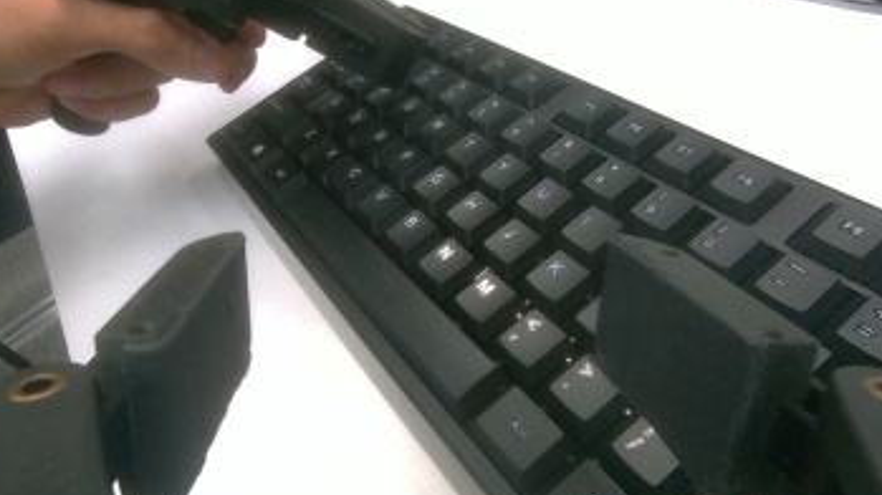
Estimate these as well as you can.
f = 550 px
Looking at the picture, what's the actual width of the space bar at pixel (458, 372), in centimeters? 1.8 centimeters
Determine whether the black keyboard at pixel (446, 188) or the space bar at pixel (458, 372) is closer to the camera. the space bar
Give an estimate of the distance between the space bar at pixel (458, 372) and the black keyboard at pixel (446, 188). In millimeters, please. 69 millimeters
